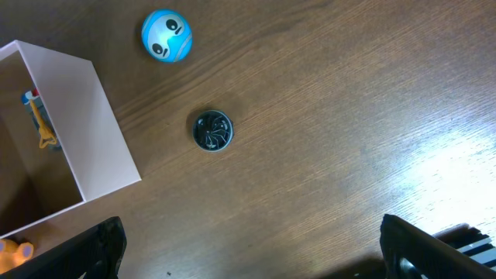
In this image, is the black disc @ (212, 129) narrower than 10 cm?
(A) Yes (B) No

A

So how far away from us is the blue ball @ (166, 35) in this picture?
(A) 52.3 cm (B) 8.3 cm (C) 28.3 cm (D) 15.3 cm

C

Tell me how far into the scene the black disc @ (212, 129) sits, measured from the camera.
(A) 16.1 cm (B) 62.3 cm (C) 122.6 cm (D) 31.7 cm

D

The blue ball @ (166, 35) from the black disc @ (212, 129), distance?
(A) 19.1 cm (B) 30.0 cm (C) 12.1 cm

C

